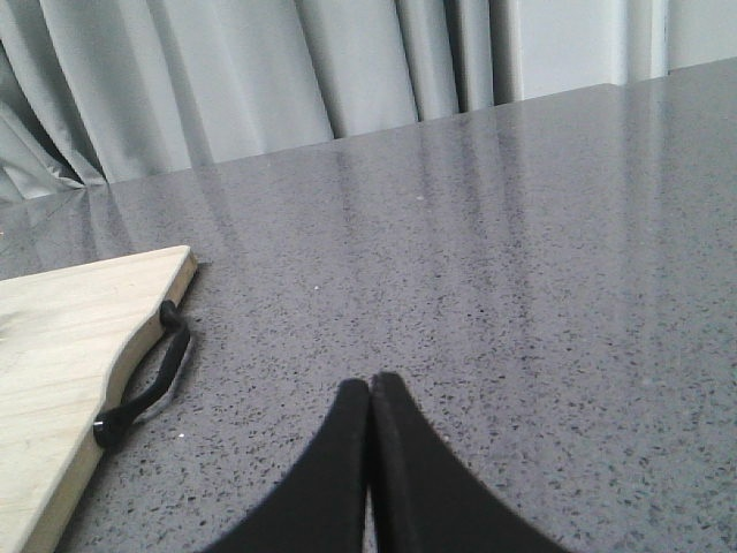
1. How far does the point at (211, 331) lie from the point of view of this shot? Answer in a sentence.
The point at (211, 331) is at a depth of 33 centimeters.
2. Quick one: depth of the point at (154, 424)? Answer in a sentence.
From the lens, the point at (154, 424) is about 26 centimeters away.
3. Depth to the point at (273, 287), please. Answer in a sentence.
From the viewpoint of this photo, the point at (273, 287) is 37 centimeters away.
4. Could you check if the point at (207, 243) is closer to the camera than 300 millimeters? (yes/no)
no
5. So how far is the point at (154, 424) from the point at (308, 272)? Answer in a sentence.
The Euclidean distance from the point at (154, 424) to the point at (308, 272) measures 15 centimeters.
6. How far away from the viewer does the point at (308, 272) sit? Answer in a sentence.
The range from the camera to the point at (308, 272) is 38 centimeters.
